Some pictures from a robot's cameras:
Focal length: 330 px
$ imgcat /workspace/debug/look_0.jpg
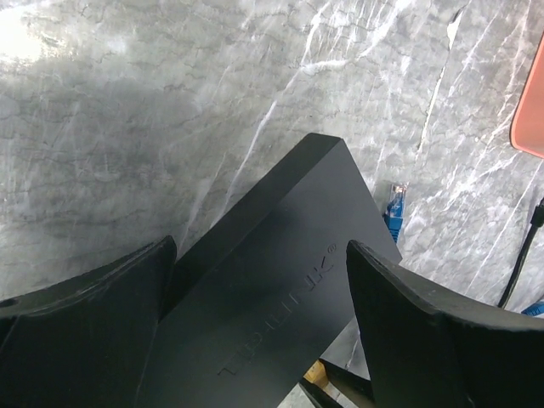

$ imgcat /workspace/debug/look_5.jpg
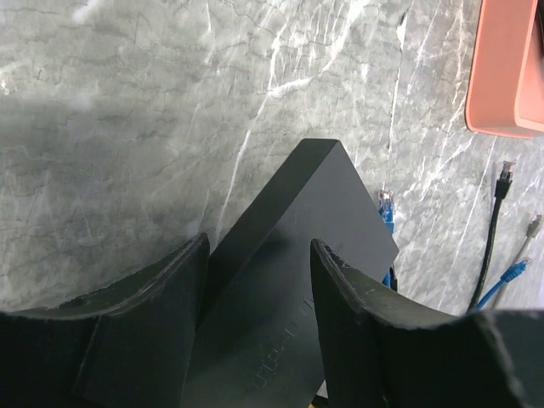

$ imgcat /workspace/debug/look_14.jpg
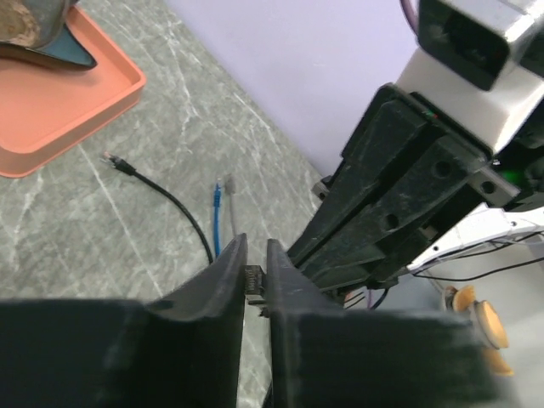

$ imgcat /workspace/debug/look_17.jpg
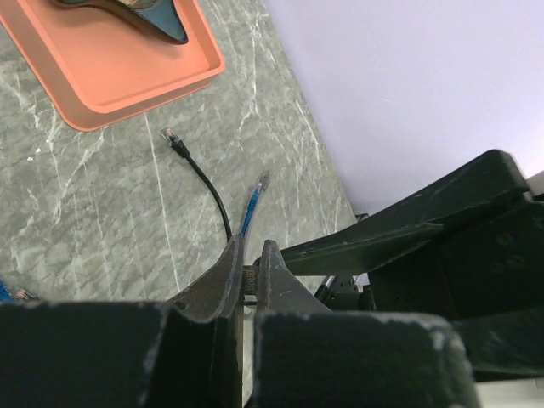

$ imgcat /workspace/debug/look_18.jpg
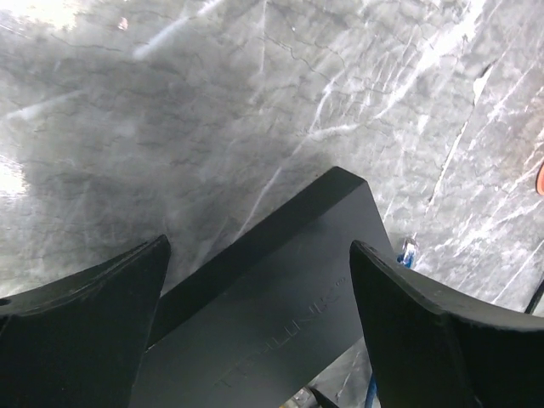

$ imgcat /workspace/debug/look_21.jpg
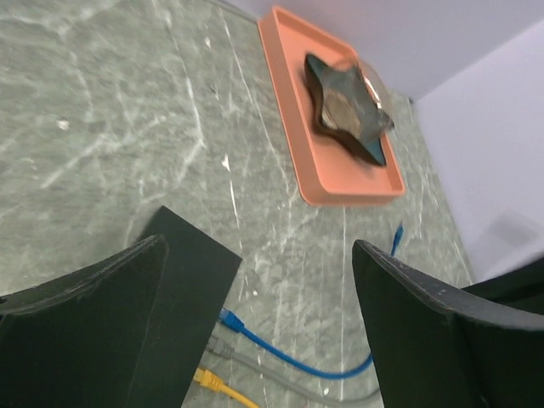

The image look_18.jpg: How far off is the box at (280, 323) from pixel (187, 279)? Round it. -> Roughly 2 inches.
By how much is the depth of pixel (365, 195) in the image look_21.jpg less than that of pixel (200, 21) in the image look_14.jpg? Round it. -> 7 inches.
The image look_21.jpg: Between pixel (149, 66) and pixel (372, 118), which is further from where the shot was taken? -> Pixel (372, 118).
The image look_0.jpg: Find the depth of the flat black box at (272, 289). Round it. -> Roughly 6 inches.
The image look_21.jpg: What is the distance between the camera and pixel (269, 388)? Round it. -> Roughly 13 inches.
